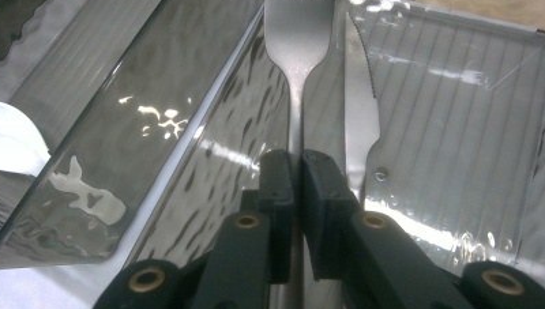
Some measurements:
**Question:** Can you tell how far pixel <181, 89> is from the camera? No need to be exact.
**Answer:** 7 in

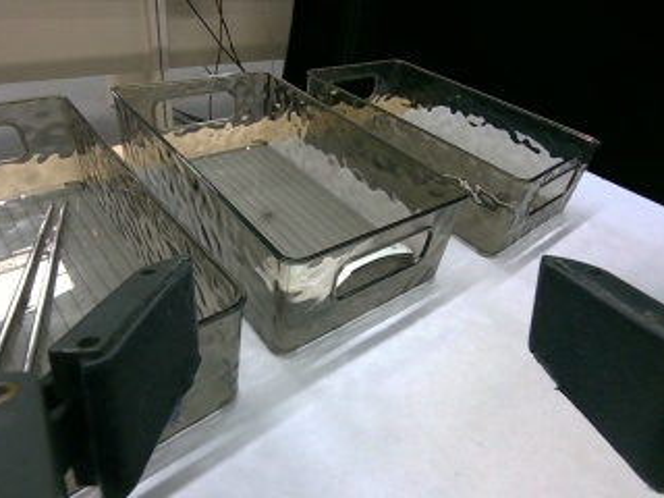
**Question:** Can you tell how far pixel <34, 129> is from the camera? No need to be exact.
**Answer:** 13 in

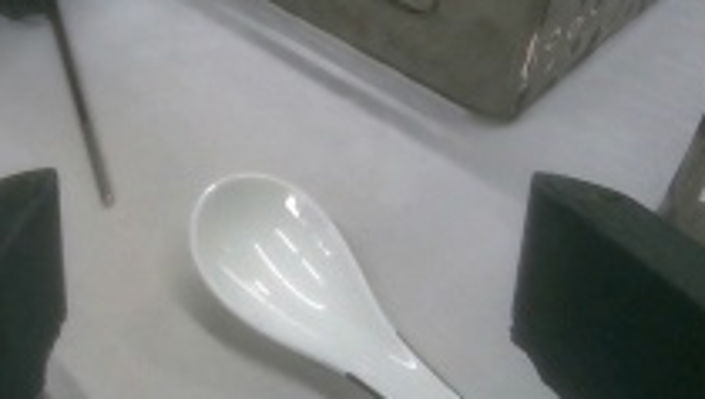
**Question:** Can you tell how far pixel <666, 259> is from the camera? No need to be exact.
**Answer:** 3 in

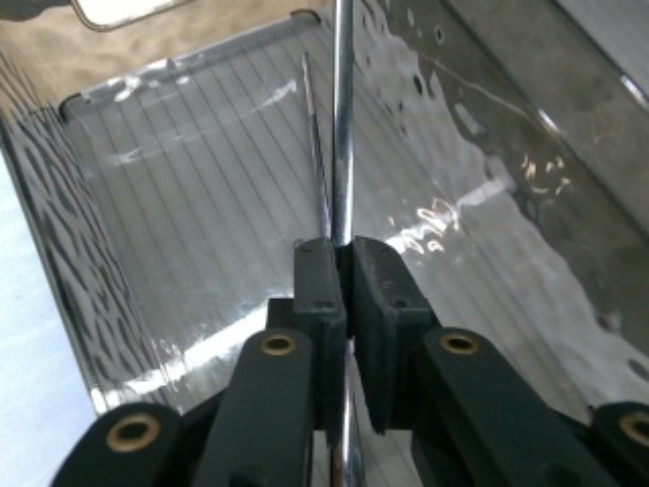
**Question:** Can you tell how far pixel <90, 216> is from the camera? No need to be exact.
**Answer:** 7 in

